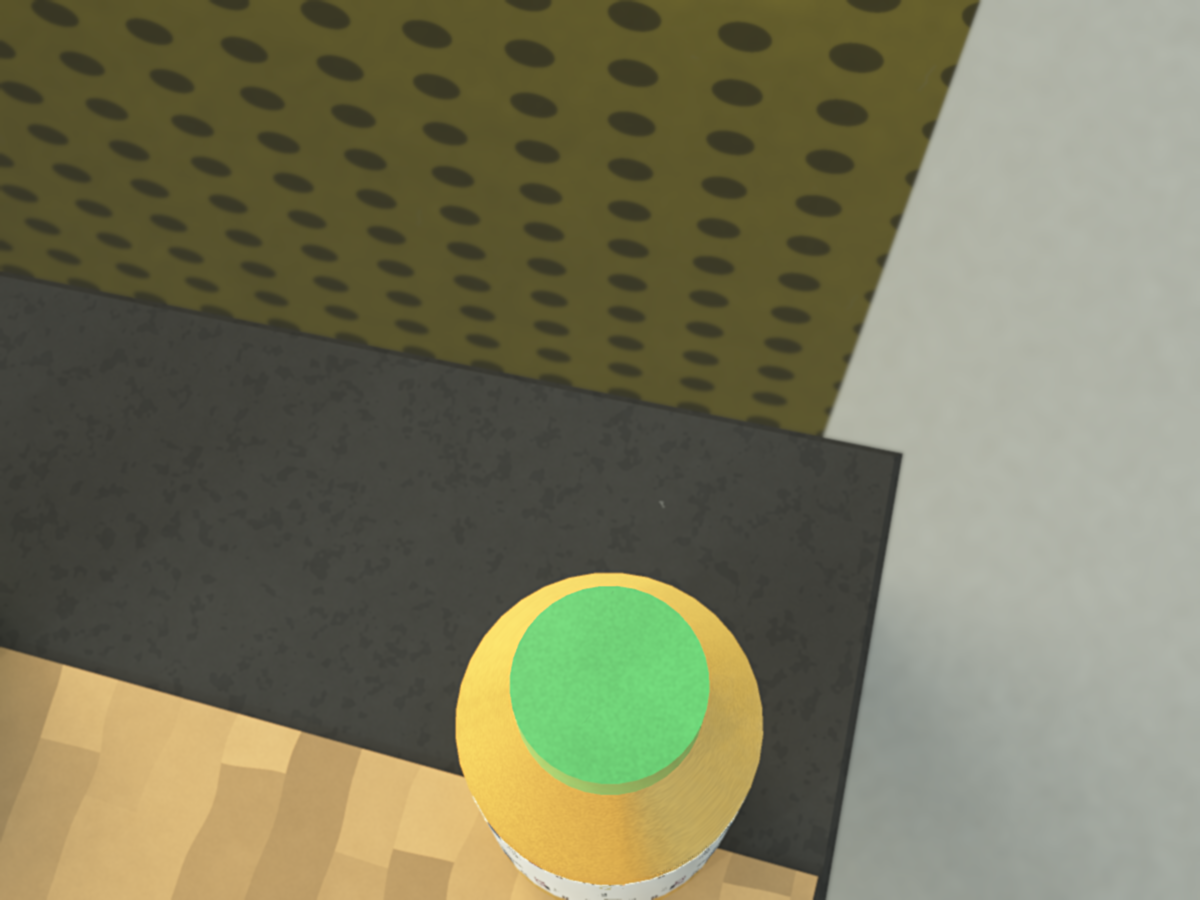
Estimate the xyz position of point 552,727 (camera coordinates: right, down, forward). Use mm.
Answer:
(-7, 41, 268)

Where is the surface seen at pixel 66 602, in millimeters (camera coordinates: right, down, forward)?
(-117, 33, 397)

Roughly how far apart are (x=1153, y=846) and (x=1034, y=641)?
0.500 feet

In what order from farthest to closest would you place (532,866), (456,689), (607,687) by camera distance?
(456,689), (532,866), (607,687)

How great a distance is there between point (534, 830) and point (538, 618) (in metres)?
0.041

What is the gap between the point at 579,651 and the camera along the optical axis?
272 mm

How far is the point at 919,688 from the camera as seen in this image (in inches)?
47.89

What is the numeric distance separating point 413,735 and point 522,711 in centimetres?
12.3

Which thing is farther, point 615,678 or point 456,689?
point 456,689

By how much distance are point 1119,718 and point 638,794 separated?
3.270ft

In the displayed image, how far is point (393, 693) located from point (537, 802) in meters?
0.108

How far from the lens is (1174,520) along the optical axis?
125.2 centimetres

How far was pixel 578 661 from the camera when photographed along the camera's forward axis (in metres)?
0.271

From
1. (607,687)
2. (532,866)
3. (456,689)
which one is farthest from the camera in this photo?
(456,689)

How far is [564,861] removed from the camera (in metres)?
0.295

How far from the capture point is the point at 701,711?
269 millimetres

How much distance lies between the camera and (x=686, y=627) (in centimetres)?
27.3

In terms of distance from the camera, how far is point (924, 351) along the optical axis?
1.291 metres

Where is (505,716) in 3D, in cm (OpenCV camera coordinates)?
(-1.5, 4.3, 28.8)

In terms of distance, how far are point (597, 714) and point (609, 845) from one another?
32 mm

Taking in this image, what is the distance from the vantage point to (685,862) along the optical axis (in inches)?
12.03

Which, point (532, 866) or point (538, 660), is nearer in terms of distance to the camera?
point (538, 660)

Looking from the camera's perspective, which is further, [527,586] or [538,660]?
[527,586]
